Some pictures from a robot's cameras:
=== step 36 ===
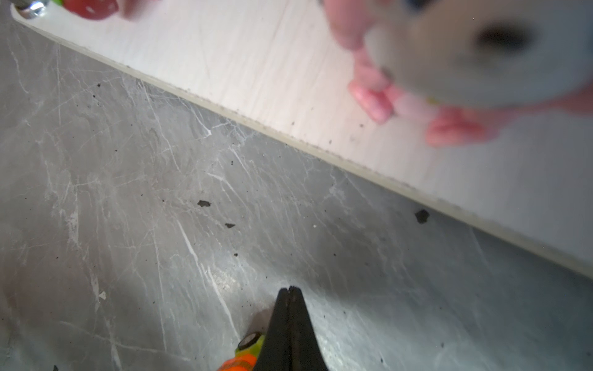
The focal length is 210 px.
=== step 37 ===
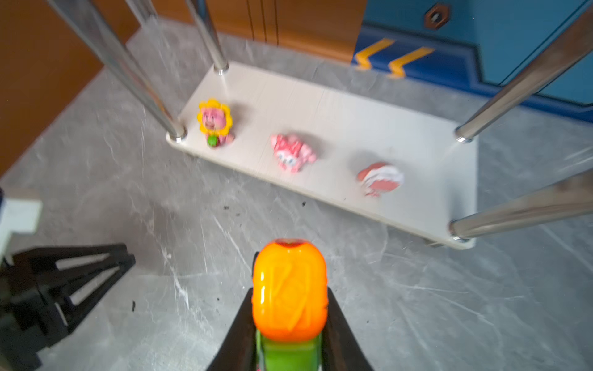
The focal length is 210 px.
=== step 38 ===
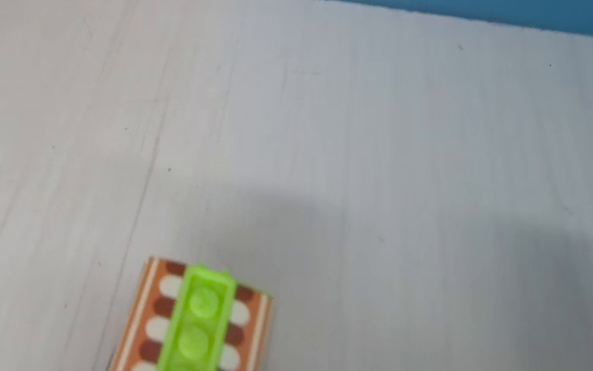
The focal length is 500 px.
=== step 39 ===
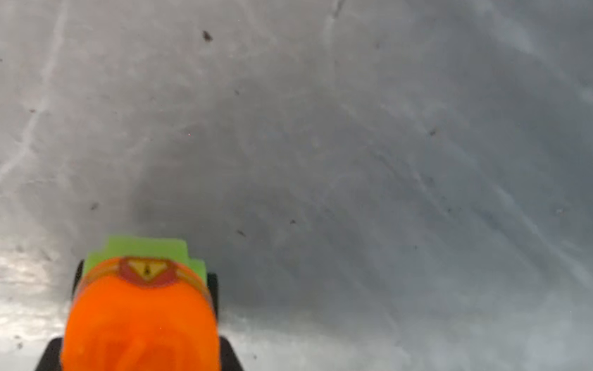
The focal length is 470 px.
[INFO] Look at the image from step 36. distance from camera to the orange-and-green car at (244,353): 0.119 m
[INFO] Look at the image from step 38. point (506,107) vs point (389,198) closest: point (389,198)
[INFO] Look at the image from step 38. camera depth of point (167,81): 0.165 m
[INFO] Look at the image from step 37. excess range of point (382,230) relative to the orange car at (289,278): 0.288 m
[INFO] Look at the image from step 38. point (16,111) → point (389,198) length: 0.113 m
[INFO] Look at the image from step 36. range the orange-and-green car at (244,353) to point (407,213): 0.119 m
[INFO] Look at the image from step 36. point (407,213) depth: 0.118 m
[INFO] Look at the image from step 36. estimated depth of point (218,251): 0.147 m
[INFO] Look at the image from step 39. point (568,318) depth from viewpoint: 0.164 m
